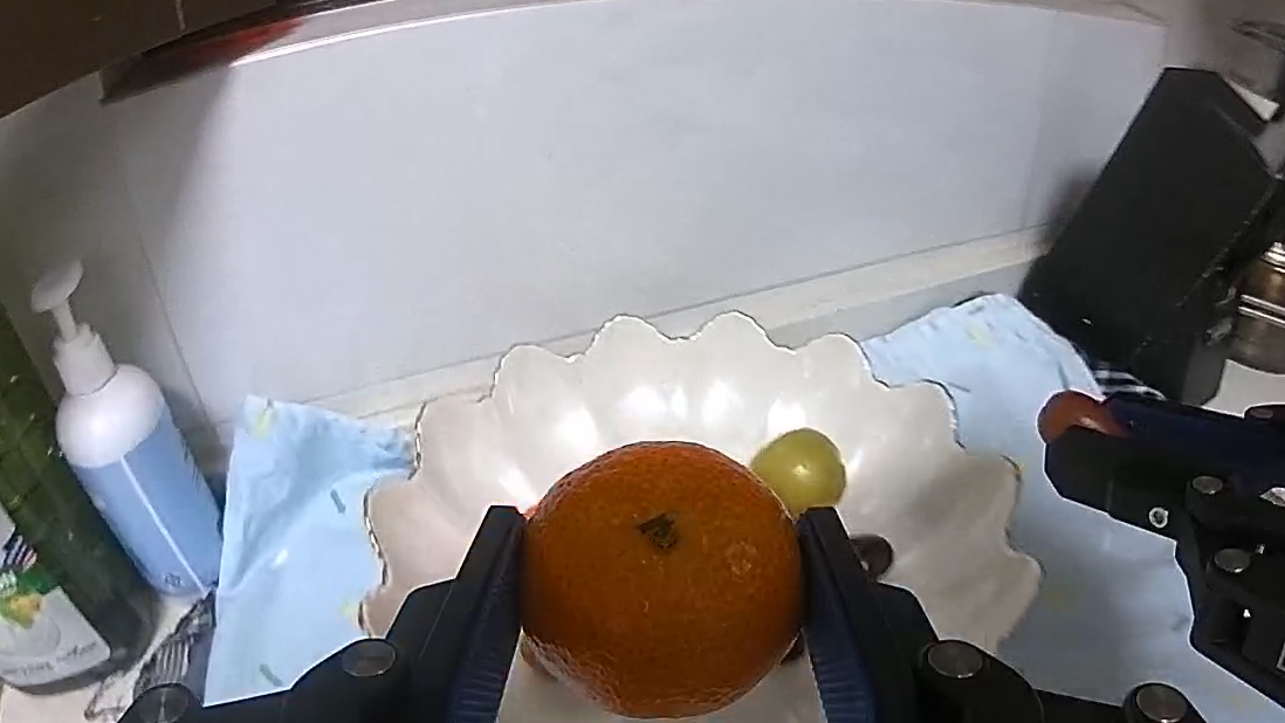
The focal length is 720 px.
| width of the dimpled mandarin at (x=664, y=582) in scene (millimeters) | 42 |
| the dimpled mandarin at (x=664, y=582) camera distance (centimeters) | 9 |
